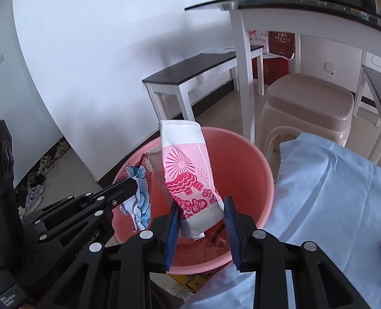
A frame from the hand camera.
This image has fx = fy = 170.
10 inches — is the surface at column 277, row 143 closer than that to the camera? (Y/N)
N.
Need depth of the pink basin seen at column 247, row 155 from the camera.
Estimated at 9.4 inches.
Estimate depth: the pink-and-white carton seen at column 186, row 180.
Estimated at 4.6 inches.
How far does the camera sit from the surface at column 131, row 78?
The depth is 33.3 inches.
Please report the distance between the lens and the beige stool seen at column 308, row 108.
14.0 inches from the camera.
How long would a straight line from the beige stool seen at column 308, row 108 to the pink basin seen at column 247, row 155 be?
Around 10.9 inches.
